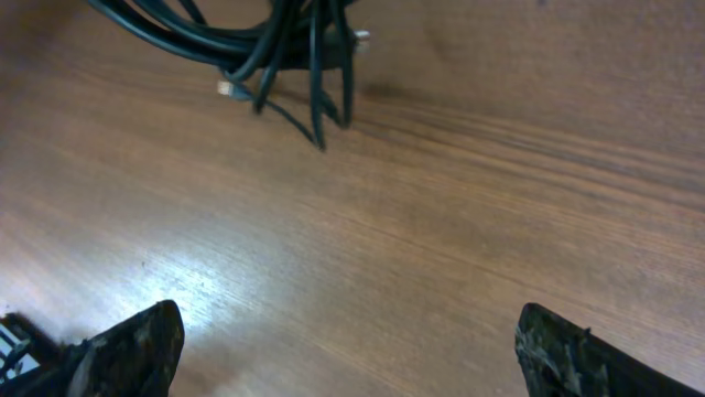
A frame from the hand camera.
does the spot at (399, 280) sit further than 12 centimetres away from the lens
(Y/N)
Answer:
Y.
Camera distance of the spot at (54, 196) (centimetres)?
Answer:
47.4 centimetres.
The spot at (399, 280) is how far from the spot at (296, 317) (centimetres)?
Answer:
9.6 centimetres.
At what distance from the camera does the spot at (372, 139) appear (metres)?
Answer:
0.297 metres.
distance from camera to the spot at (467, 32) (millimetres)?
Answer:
278 millimetres.
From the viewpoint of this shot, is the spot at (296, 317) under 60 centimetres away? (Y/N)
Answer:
Y.
